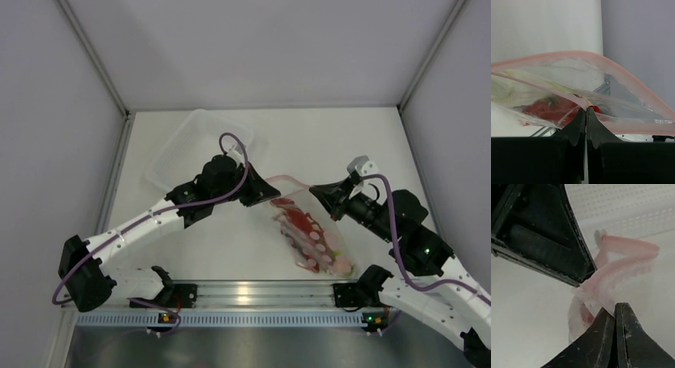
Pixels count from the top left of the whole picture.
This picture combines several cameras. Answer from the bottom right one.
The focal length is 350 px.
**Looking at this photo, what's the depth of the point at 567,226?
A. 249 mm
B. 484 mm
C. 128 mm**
A

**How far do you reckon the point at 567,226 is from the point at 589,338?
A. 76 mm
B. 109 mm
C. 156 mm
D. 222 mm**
C

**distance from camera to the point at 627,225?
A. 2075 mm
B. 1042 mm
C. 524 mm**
C

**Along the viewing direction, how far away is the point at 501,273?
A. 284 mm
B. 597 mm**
B

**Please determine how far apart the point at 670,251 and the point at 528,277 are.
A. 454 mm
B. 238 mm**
B

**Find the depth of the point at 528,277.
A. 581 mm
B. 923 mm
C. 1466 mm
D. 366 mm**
A

